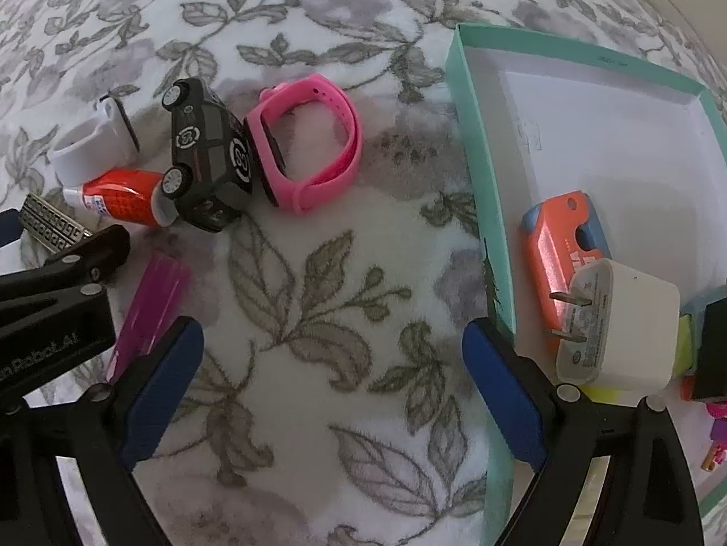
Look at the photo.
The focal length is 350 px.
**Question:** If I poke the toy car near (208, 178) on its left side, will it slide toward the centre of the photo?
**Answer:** Yes.

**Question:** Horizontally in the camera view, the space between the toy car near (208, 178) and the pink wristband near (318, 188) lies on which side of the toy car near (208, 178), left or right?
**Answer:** Right.

